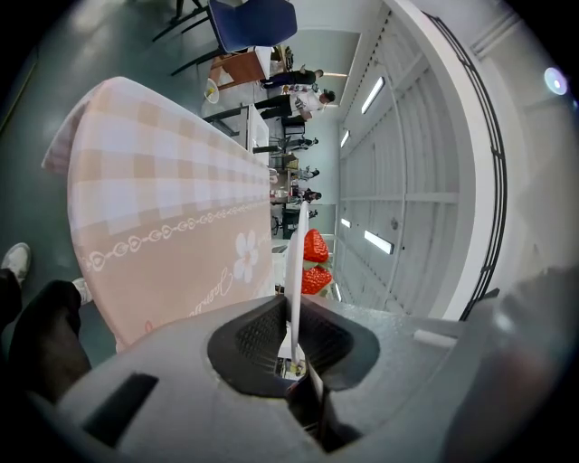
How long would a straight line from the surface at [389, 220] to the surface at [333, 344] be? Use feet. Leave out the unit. 10.8
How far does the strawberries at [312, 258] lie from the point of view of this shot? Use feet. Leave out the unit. 0.4
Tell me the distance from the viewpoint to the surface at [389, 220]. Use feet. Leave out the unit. 8.4
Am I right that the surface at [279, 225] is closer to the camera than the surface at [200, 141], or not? no
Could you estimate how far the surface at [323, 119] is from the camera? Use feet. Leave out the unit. 14.7
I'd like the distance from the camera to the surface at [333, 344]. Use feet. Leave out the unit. 0.2
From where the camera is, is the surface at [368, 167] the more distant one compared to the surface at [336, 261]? no
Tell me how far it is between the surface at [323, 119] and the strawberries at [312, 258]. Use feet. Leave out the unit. 20.6
